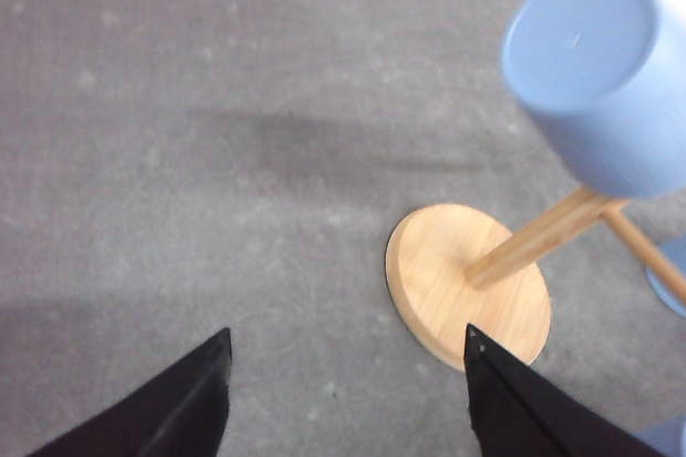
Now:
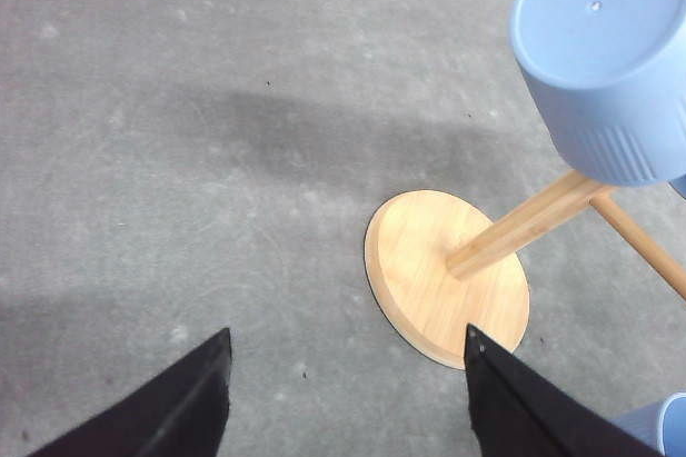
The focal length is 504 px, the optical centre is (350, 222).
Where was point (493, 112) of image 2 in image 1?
[511, 127]
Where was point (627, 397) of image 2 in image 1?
[657, 407]
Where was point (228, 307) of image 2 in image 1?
[260, 332]
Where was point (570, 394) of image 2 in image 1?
[598, 406]
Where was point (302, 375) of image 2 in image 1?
[332, 395]
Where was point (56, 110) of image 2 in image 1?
[97, 153]
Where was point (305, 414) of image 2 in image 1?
[336, 432]
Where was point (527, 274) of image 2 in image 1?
[549, 284]
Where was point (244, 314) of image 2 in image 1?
[275, 338]
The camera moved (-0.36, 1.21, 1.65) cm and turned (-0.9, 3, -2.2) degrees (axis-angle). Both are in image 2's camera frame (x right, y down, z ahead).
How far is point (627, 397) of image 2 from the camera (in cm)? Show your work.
In image 1: (657, 407)
Lens distortion: small
With the camera's turn undone = (657, 407) rotated by (0.9, -3, 2.2) degrees = (613, 404)
Disparity in x = 613 - 627 = -14 px
Pixels from centre = 613 - 350 = 263 px
Depth = (focal length × move right - pixels from centre × move ahead) / disparity = (504 × (-0.36) - 263 × 1.65) / (-14) = (-181.44 - 433.95) / (-14) = -615.39 / (-14) = 44.0 cm
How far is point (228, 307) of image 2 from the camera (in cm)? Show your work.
In image 1: (260, 332)
Lens distortion: small
With the camera's turn undone = (260, 332) rotated by (0.9, -3, 2.2) degrees = (229, 321)
Disparity in y = 321 - 307 = 14 px
Pixels from centre = 321 - 222 = 99 px
Depth = (focal length × move down - pixels from centre × move ahead) / disparity = (504 × 1.21 - 99 × 1.65) / 14 = (609.84 - 163.35) / 14 = 446.49 / 14 = 31.9 cm
